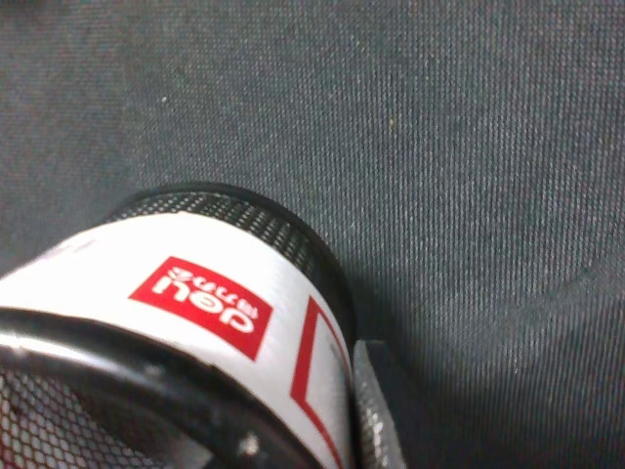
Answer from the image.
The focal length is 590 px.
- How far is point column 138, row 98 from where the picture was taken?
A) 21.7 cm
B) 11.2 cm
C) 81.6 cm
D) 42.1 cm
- A
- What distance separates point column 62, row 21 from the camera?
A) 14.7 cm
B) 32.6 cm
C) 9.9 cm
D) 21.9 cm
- D
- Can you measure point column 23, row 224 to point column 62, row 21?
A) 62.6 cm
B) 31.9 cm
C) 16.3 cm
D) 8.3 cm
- D
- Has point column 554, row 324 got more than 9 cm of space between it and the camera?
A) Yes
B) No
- A
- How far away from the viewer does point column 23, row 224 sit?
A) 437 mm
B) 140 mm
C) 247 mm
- C
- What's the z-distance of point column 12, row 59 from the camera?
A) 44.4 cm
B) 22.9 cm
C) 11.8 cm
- B
